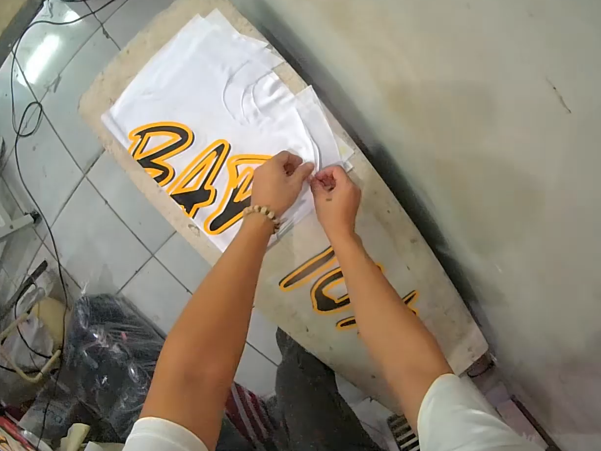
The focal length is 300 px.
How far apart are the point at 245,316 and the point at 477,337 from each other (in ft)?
2.438

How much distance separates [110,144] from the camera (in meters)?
0.500

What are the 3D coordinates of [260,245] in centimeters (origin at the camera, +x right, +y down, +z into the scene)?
(-5.3, 2.6, 39.9)

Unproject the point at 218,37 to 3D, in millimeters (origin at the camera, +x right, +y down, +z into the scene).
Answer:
(-153, -342, 460)

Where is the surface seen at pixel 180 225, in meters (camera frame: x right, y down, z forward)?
(-0.237, 0.001, 0.568)

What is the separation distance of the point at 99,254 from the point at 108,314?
0.225 m

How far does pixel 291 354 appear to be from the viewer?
67.7cm

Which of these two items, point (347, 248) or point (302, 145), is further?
point (302, 145)

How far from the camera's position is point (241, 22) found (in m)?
0.461

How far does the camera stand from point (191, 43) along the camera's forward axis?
46.0 cm

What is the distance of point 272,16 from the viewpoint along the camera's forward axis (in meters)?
0.560

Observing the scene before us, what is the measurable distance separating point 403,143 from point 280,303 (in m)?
0.409

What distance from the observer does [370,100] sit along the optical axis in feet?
1.582

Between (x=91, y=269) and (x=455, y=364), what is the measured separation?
4.249 ft

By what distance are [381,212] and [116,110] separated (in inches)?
22.59

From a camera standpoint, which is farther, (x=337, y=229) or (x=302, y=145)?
(x=302, y=145)

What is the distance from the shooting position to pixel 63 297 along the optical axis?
94.3 centimetres

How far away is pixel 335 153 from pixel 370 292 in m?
0.272

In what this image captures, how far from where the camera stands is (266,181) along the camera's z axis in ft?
1.523

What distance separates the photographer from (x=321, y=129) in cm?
54.2
